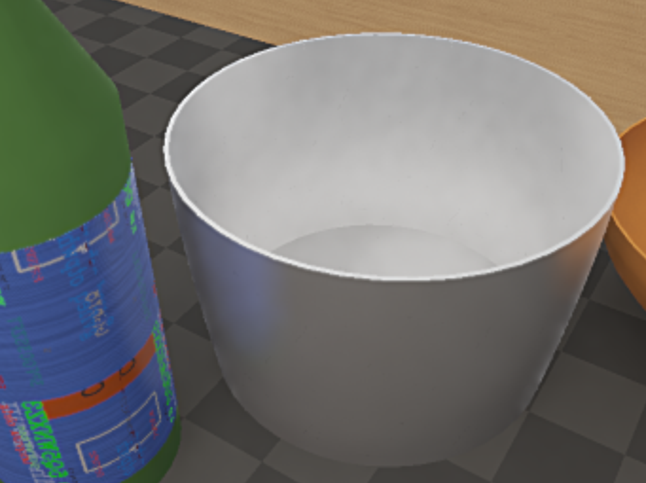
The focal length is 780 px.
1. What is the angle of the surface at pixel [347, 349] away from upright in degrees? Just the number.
4
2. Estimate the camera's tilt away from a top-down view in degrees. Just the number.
50
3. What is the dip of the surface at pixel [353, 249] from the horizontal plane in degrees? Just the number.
0
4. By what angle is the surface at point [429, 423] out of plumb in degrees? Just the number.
6
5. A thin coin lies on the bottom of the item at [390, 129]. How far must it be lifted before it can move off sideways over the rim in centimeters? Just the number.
9.6
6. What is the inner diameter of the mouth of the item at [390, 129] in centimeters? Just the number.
15.2
